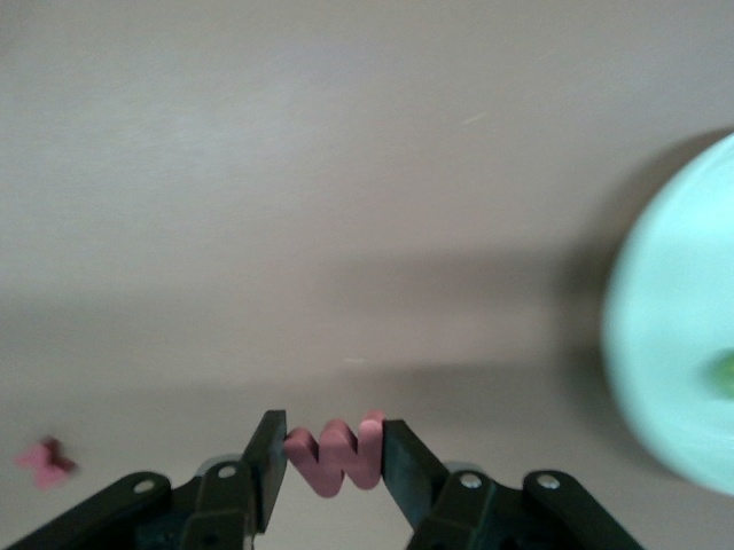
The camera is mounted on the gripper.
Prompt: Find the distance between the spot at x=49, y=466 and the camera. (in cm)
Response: approx. 25.7 cm

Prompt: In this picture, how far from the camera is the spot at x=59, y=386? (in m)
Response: approx. 0.254 m

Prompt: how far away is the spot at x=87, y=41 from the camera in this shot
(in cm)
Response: approx. 22.2 cm

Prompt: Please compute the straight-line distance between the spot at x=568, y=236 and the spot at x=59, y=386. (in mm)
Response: approx. 297 mm

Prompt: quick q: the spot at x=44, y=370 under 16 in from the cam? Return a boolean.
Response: true

